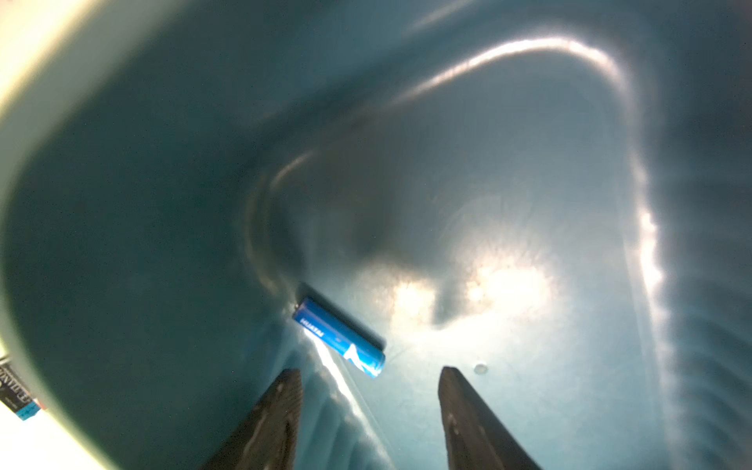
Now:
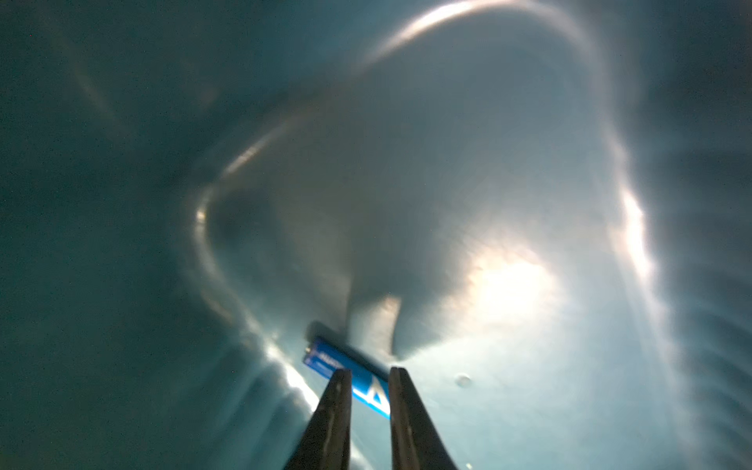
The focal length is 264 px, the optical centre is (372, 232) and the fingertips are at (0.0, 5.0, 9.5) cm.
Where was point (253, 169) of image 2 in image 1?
[307, 167]
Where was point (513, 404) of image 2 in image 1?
[523, 393]
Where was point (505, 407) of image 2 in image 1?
[515, 395]
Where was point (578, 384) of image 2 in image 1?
[582, 378]
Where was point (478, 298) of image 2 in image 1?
[499, 293]
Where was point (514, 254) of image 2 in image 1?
[536, 258]
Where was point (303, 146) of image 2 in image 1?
[349, 150]
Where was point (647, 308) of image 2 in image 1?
[650, 314]
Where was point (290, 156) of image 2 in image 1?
[336, 157]
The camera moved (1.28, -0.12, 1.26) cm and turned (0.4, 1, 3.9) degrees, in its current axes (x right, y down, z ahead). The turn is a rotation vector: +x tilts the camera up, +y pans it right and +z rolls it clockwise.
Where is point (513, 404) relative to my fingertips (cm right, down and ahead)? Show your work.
In image 1: (523, 393)
Lens distortion: small
Corrected for the turn = (523, 393) rotated by (-0.4, -1, -3.9) degrees = (528, 383)
Shift in y = 383 - 404 = -21 px
Pixels from centre = 383 - 232 = 151 px
Depth = (focal length · move down - pixels from centre · move ahead) / shift = (264 · (-0.12) - 151 · 1.26) / (-21) = (-31.68 - 190.26) / (-21) = -221.94 / (-21) = 10.6 cm
Right of the camera ≈ 5.7 cm
Down from the camera ≈ 6.5 cm
Offset = (right, down, depth) - fingertips = (5.7, 6.5, 10.6) - (0.0, 5.0, 9.5) = (5.7, 1.5, 1.1) cm
Is that point where the fingertips would close? no
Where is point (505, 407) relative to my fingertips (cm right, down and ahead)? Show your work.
In image 1: (515, 395)
Lens distortion: small
Corrected for the turn = (515, 395) rotated by (-0.4, -1, -3.9) degrees = (520, 386)
Shift in y = 386 - 407 = -21 px
Pixels from centre = 386 - 232 = 154 px
Depth = (focal length · move down - pixels from centre · move ahead) / shift = (264 · (-0.12) - 154 · 1.26) / (-21) = (-31.68 - 194.04) / (-21) = -225.72 / (-21) = 10.7 cm
Right of the camera ≈ 5.4 cm
Down from the camera ≈ 6.6 cm
Offset = (right, down, depth) - fingertips = (5.4, 6.6, 10.7) - (0.0, 5.0, 9.5) = (5.4, 1.6, 1.2) cm
Is that point where the fingertips would close? no
